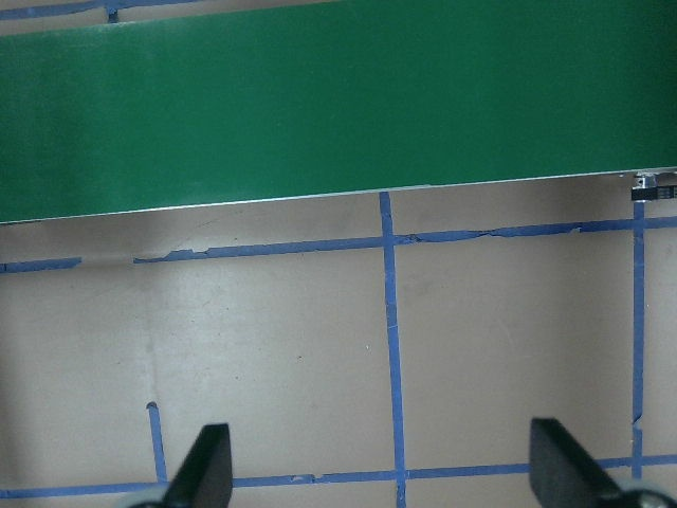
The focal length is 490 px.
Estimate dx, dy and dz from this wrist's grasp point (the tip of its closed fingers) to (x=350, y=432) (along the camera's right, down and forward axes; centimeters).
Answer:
(-0.2, 12.3, 33.8)

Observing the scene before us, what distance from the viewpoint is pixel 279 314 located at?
0.485 meters

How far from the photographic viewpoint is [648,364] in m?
0.481

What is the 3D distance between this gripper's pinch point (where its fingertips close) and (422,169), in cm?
27.0

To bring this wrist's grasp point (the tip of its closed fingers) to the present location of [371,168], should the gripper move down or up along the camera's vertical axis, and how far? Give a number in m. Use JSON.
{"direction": "up", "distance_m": 0.126}

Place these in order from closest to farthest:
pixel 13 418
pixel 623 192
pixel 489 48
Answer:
pixel 489 48, pixel 623 192, pixel 13 418

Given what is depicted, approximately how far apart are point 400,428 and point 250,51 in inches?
14.82

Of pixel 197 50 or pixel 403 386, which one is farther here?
pixel 403 386

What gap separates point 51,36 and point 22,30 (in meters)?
0.099

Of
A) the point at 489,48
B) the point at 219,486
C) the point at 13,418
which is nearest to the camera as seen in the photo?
the point at 219,486

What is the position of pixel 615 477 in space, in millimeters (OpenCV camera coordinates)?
(278, 227, 496)

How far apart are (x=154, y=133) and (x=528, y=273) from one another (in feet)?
1.178

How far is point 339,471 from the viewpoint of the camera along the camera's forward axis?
0.503 meters

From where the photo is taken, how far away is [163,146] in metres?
0.401

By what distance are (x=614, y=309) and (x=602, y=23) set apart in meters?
0.259

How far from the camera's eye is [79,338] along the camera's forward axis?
49.4 cm

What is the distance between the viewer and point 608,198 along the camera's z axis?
463 millimetres

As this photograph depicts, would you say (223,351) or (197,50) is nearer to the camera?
(197,50)

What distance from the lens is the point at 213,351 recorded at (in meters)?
0.492

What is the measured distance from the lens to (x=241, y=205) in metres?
0.473

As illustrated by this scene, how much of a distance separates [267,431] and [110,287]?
0.213 meters

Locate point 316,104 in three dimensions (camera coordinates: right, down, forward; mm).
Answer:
(-19, -120, 393)

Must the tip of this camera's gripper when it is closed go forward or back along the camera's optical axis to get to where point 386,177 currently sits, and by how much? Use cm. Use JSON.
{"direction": "forward", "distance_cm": 23.5}

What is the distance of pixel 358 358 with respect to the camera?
19.23 inches

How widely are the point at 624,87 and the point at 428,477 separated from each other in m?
0.400

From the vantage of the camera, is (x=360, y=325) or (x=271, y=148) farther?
(x=360, y=325)

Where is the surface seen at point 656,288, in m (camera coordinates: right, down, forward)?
(0.304, 0.033, 0.472)
